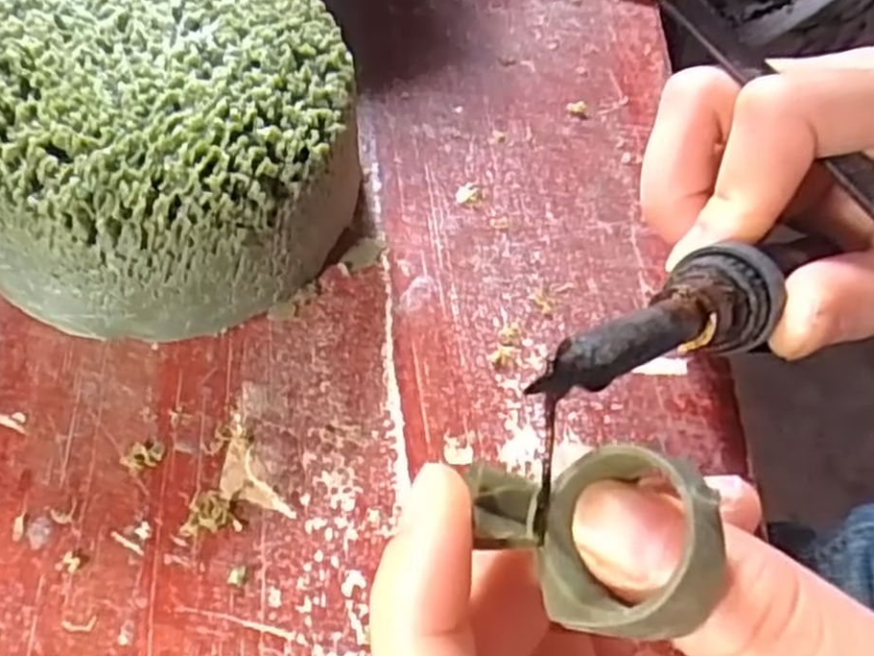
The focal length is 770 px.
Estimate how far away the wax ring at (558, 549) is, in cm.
10.6
